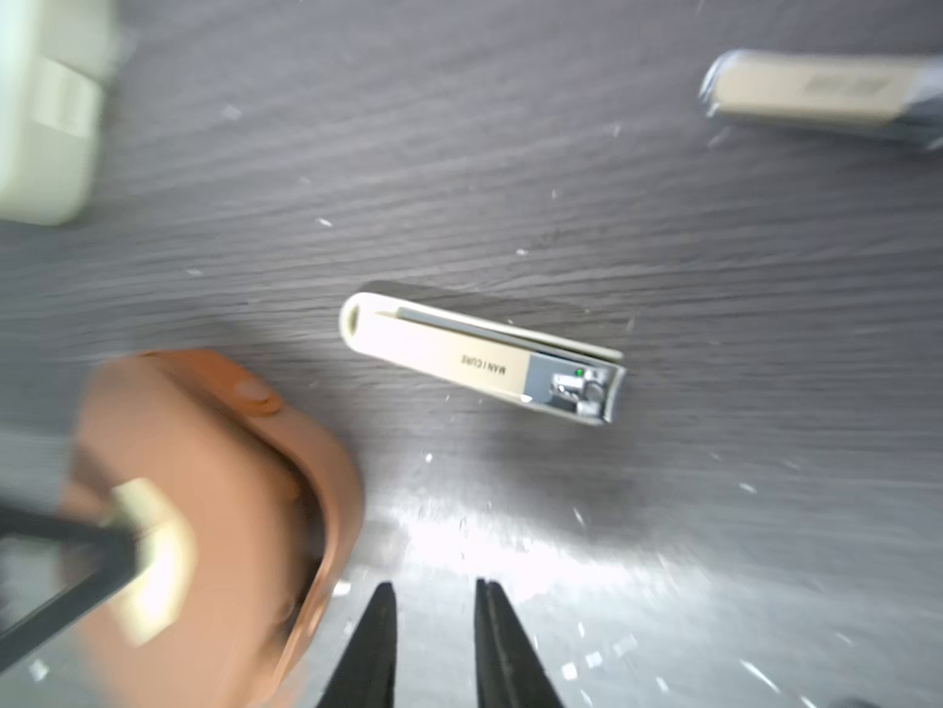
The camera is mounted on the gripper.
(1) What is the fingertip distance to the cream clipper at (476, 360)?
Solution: 0.058 meters
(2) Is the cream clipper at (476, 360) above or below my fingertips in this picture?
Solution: above
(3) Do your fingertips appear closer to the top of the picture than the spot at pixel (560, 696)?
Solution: yes
